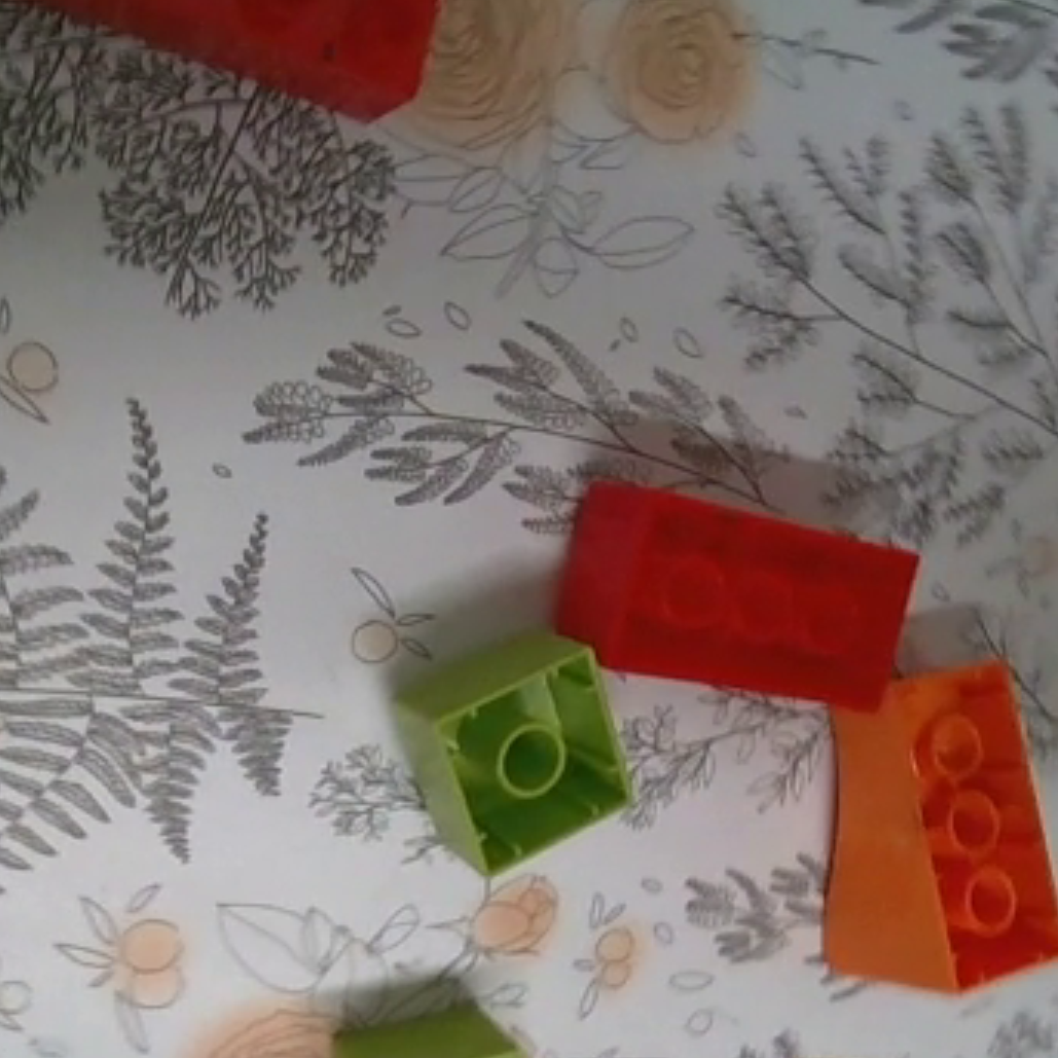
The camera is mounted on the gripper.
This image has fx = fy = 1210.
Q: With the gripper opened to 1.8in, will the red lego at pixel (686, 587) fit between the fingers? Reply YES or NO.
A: YES.
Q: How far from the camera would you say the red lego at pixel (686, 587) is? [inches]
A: 8.2in.
